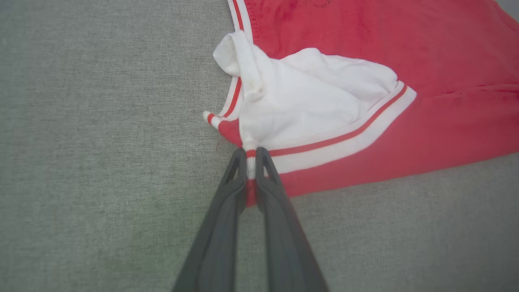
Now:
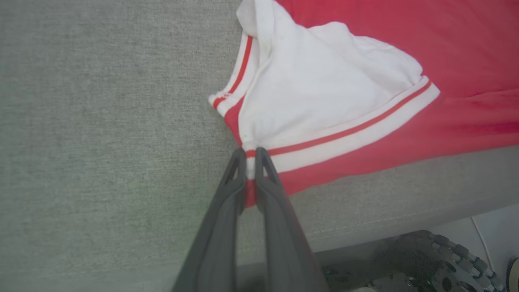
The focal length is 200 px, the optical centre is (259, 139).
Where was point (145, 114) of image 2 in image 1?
[163, 252]
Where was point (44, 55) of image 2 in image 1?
[57, 190]
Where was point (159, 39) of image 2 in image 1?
[176, 165]
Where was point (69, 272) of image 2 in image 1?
out of view
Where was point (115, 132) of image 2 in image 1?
[132, 274]
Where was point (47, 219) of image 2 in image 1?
out of view
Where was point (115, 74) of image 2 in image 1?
[131, 209]
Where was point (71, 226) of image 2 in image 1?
out of view
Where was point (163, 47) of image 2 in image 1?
[180, 174]
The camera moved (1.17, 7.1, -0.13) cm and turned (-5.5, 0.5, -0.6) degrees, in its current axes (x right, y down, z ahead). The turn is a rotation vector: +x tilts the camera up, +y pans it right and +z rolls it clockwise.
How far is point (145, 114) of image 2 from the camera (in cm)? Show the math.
In image 1: (163, 252)
Lens distortion: small
Without the rotation = (163, 252) rotated by (5.5, -0.5, 0.6) degrees = (164, 227)
Disparity in y = 227 - 114 = 113 px
Pixels from centre = 227 - 139 = 88 px
Depth = (focal length × move down - pixels from centre × move ahead) / disparity = (200 × 7.1 - 88 × (-0.13)) / 113 = (1420 - (-11.44)) / 113 = 1431.44 / 113 = 12.7 cm
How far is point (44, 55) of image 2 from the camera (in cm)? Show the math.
In image 1: (57, 190)
Lens distortion: too large to triangulate
Depth ≈ 11.7 cm
